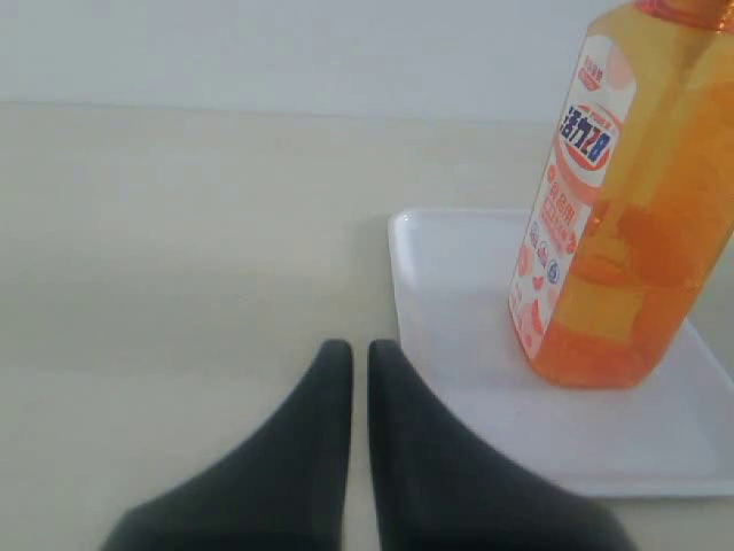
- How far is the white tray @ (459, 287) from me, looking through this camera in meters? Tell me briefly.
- Around 0.423 metres.
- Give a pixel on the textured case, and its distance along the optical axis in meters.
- I can't find the textured case in this picture.
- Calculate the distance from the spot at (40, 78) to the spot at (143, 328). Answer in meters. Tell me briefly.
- approx 0.437 metres
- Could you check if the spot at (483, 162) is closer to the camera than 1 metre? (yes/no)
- Yes
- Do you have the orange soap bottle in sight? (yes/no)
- Yes
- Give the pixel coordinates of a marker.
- The camera can't see the marker from here.
